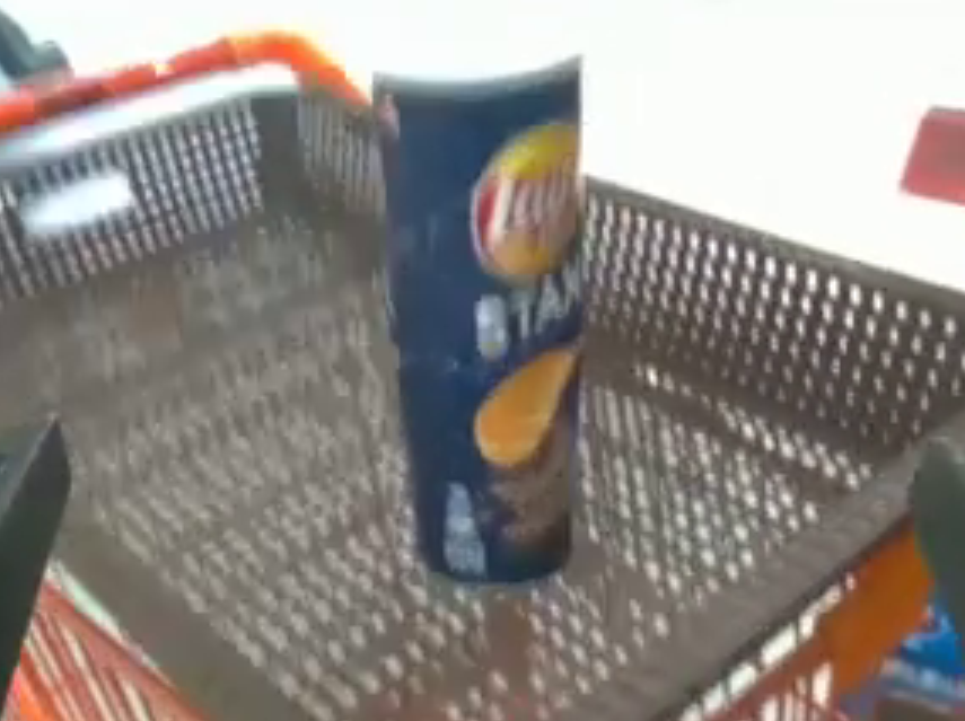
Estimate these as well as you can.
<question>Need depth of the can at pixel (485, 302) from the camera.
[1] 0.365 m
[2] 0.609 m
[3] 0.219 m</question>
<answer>[1] 0.365 m</answer>
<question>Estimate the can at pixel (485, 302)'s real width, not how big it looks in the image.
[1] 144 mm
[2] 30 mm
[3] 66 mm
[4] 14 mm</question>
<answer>[3] 66 mm</answer>
